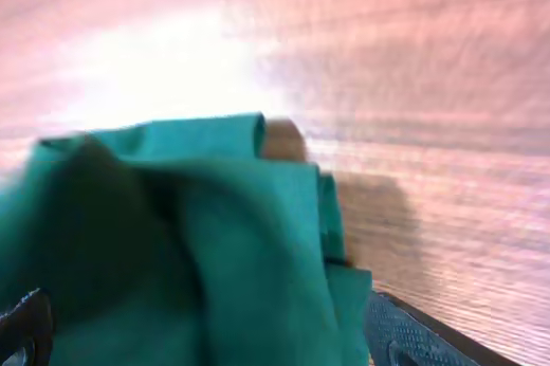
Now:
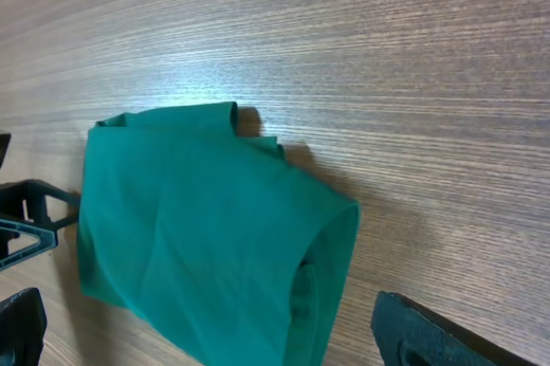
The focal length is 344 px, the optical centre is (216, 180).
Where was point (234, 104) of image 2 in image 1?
[259, 115]
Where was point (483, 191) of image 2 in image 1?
out of view
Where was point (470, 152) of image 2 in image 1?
out of view
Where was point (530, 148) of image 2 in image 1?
out of view
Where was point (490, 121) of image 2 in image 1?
out of view
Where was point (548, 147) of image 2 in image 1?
out of view
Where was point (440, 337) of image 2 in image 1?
on the gripper
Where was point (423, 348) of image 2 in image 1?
on the gripper
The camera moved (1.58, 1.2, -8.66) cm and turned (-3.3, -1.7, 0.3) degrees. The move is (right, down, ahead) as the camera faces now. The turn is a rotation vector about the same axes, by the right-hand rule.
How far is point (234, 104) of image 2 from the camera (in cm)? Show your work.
In image 1: (259, 115)
Lens distortion: small
With the camera's turn undone = (259, 115) rotated by (3.3, 1.7, -0.3) degrees = (270, 94)
Disparity in x = 270 − 234 = 36 px
Pixels from centre = 270 − 216 = 54 px
Depth = (focal length × move right − pixels from centre × move ahead) ÷ disparity = (344 × 1.58 − 54 × (-8.66)) ÷ 36 = (543.52 − (-467.64)) ÷ 36 = 1011.16 ÷ 36 = 28.1 cm
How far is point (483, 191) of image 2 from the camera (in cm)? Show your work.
In image 1: out of view, so can't triangulate
Depth ≈ 19.4 cm
